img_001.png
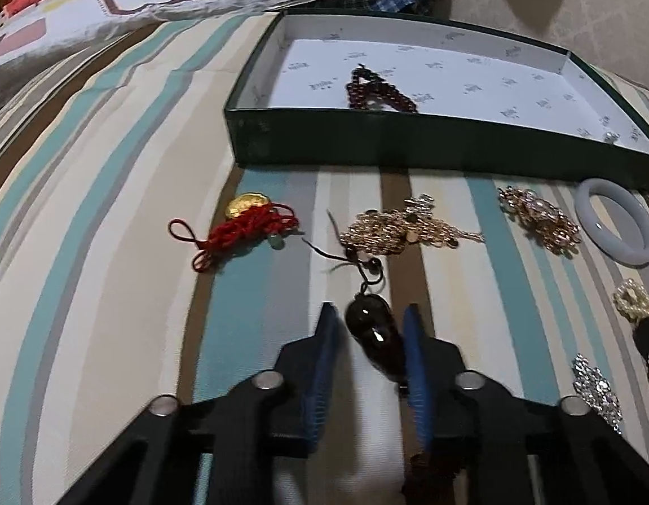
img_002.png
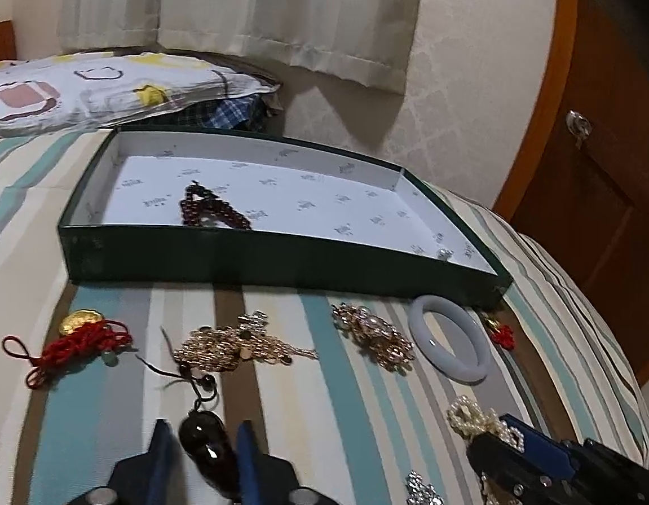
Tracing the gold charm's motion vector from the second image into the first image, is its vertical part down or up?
up

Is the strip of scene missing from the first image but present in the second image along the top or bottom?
top

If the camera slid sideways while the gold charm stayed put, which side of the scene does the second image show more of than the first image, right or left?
right

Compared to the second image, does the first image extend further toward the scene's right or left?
left

